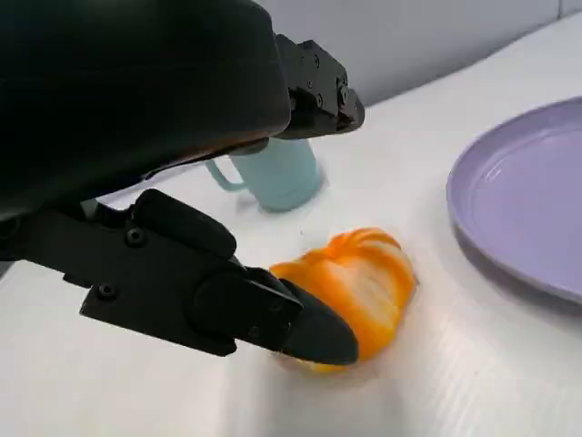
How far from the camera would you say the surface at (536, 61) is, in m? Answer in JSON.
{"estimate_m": 0.382}

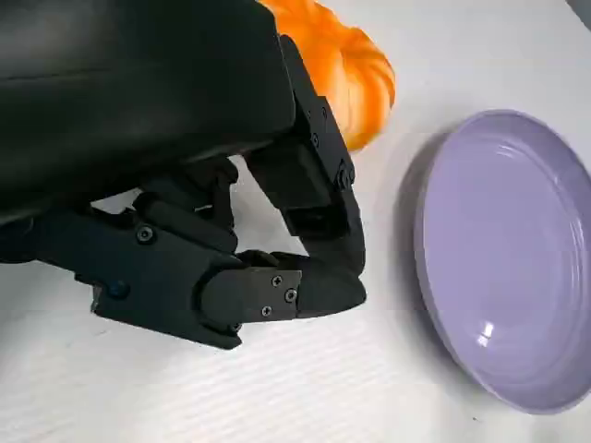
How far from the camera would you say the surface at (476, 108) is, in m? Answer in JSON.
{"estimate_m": 0.275}

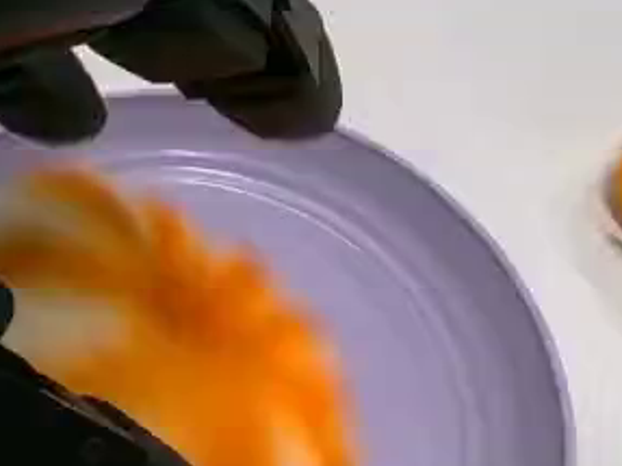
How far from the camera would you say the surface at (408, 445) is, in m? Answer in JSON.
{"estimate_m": 0.244}

